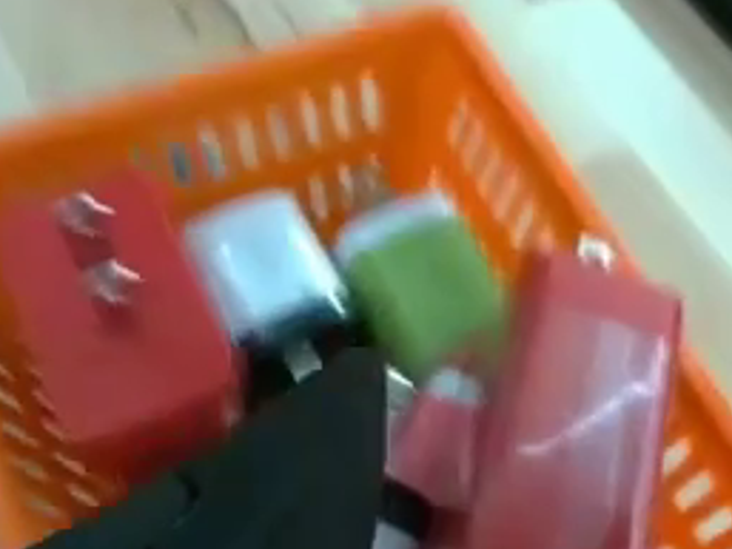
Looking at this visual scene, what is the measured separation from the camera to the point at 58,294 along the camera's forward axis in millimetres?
165

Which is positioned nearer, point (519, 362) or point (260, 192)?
point (519, 362)

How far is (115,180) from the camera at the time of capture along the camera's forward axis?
176mm

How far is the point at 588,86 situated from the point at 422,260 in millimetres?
105

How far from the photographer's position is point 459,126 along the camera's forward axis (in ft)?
0.650

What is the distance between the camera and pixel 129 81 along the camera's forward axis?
0.845 ft

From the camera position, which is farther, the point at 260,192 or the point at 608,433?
the point at 260,192

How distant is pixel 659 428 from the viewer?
0.446 ft

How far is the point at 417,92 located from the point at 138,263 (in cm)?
7.1

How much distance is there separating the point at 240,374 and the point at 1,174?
56mm

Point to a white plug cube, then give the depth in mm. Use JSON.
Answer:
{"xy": [269, 265], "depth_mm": 181}

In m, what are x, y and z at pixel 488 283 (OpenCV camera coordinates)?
(0.026, 0.002, 0.189)

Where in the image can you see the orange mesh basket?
[556,220]

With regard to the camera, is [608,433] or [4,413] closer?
[608,433]

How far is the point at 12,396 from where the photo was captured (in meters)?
0.168

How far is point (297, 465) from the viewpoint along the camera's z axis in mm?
78

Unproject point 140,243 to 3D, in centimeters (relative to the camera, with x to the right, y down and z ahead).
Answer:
(-3.8, -0.6, 17.0)

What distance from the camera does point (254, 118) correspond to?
7.52 inches

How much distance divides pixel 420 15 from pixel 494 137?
3.0 cm
